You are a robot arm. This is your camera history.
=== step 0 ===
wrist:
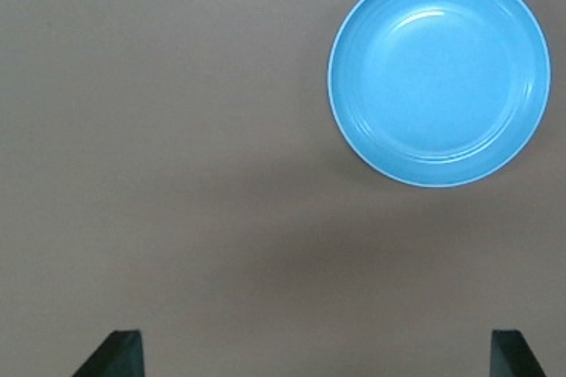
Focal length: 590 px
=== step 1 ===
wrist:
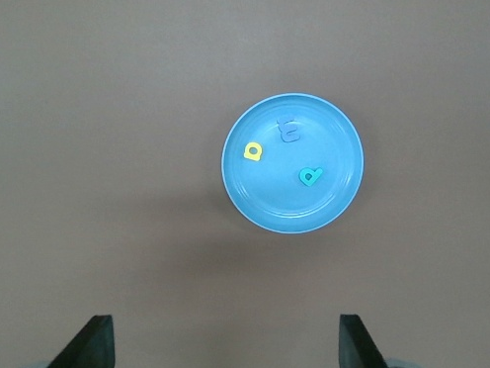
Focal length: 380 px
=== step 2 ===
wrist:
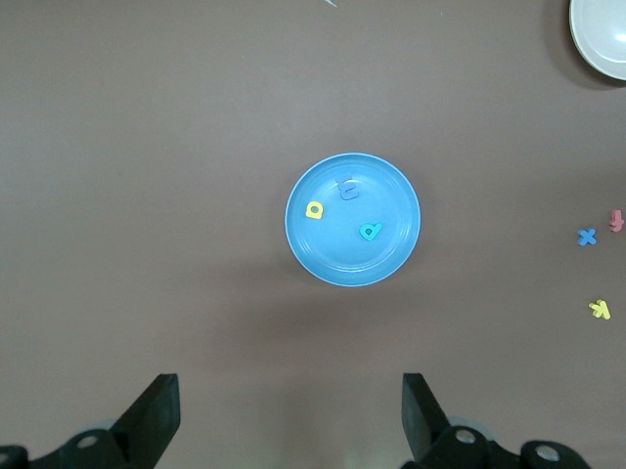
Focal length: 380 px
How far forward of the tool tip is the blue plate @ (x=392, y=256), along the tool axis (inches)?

For the fingertips to be even with the blue plate @ (x=392, y=256), the arm must advance 16.1 in.

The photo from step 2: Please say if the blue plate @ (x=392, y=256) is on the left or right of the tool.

With the gripper as reference, the blue plate @ (x=392, y=256) sits to the right.

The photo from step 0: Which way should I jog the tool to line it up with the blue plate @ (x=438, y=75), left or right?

With the gripper as reference, the blue plate @ (x=438, y=75) sits to the right.

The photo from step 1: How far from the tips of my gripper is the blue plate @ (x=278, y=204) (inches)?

The blue plate @ (x=278, y=204) is located 15.7 in from the end effector's fingertips.

